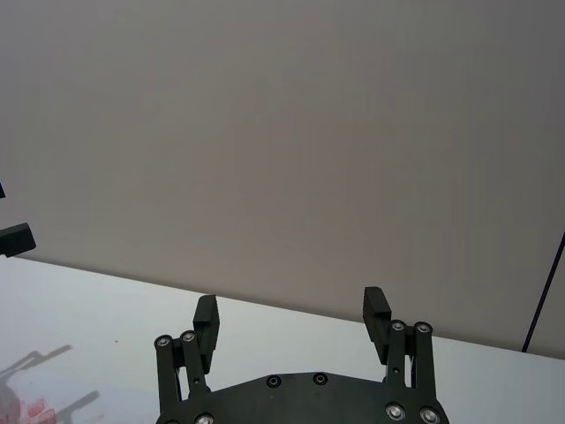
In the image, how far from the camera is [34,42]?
41.3cm

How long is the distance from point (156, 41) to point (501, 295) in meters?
0.46

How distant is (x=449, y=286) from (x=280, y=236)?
0.20 m

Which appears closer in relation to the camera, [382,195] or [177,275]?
[382,195]

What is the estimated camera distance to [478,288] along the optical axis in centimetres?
37.0

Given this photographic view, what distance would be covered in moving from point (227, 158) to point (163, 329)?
0.709 ft

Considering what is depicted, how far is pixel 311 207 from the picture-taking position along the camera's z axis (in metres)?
0.39

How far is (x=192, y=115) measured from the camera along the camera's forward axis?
1.283 feet

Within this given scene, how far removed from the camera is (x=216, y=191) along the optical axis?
42.1cm

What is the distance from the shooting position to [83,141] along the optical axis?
17.84 inches

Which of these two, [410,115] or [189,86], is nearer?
[410,115]

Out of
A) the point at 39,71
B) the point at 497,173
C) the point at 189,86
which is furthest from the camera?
the point at 39,71

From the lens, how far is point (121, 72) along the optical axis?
39.6 centimetres

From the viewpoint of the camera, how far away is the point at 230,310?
0.45 m

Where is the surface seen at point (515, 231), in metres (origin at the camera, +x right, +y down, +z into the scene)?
(0.228, 0.019, 0.337)

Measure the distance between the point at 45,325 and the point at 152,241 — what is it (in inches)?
6.17

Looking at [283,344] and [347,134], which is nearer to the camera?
[347,134]

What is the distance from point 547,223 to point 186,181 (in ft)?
1.26

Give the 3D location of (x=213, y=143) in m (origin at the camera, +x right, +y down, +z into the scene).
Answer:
(-0.078, -0.078, 0.397)

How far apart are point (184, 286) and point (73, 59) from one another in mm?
320

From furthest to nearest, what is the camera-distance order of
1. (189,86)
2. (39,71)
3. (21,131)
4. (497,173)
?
(21,131) > (39,71) > (189,86) > (497,173)

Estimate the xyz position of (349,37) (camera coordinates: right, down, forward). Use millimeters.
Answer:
(61, -159, 314)

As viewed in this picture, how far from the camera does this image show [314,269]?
1.388ft
